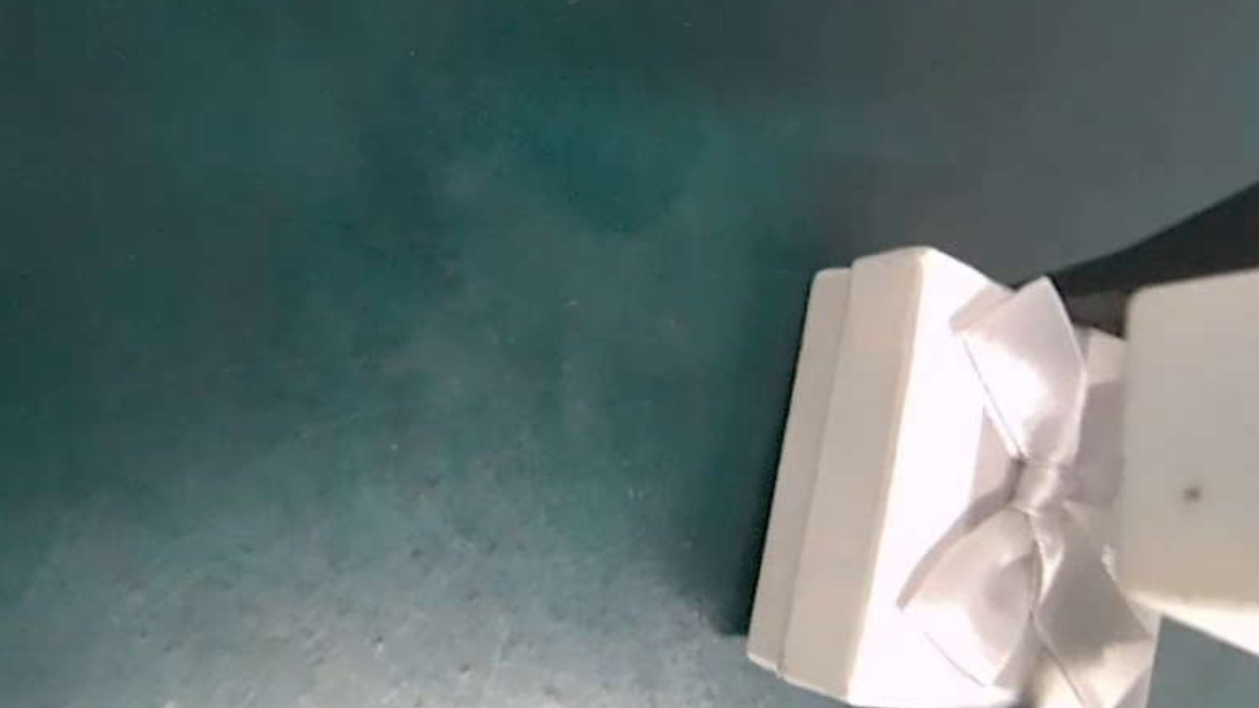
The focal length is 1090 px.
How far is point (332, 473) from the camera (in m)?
0.178
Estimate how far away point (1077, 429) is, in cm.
19.0
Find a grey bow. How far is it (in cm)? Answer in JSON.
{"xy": [1016, 598], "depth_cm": 18.6}
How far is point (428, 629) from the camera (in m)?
0.185
